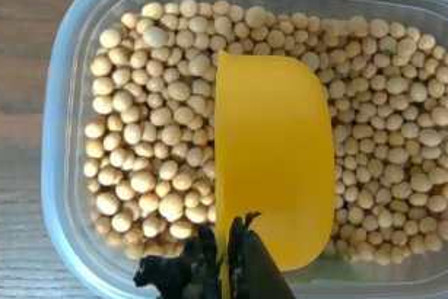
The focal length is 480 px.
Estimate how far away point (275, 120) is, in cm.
12.6
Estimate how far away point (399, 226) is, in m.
0.179
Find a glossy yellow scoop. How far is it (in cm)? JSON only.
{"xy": [275, 150], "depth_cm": 12.3}
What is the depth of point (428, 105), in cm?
18.0
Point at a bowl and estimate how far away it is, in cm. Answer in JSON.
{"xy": [352, 295], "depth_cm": 15.2}
